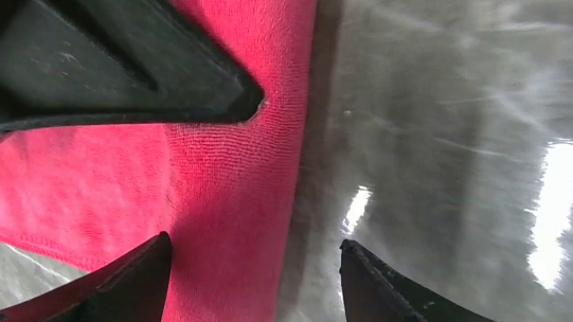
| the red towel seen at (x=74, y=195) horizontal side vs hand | Left |
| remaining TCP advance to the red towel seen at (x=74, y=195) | 65 millimetres |
